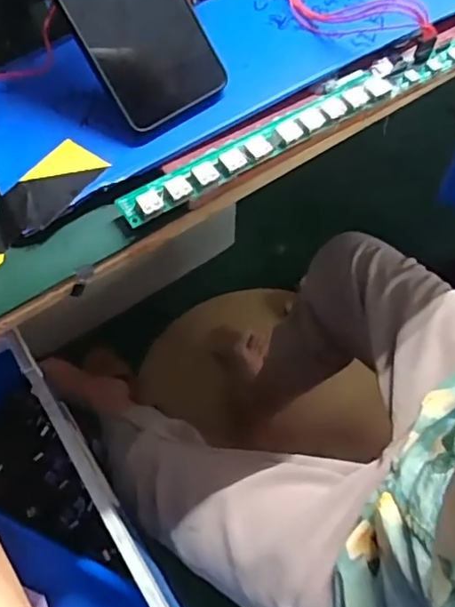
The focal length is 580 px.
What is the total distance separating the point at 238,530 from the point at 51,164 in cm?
38.2

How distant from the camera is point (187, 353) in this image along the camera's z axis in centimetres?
107.5

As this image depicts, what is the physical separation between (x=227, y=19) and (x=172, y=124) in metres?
0.116

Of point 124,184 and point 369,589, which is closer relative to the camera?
point 124,184

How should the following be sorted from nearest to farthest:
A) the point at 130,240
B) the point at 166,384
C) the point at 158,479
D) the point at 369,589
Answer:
the point at 130,240 → the point at 369,589 → the point at 158,479 → the point at 166,384

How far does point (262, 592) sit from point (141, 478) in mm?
177

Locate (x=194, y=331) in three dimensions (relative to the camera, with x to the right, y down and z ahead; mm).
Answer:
(-66, 53, 1110)

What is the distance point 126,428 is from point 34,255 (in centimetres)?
46.6

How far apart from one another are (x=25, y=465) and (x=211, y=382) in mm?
450

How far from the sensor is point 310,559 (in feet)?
1.705

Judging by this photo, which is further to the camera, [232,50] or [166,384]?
[166,384]

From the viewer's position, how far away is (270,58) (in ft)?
1.330

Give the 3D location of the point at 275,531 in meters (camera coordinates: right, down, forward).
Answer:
(0.042, 0.209, 0.552)

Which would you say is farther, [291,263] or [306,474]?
[291,263]

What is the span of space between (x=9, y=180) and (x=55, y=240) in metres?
0.053

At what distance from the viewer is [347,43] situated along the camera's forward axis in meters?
0.411

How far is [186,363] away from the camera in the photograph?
3.474 ft

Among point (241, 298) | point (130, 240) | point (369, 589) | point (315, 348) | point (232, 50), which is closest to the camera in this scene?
point (130, 240)

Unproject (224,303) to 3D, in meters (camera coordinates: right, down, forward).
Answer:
(-0.009, -0.001, 1.156)

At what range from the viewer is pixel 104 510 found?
508mm

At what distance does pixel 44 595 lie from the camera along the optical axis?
53.4 cm

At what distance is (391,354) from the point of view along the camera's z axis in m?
0.625

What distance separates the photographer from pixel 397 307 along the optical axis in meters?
0.652
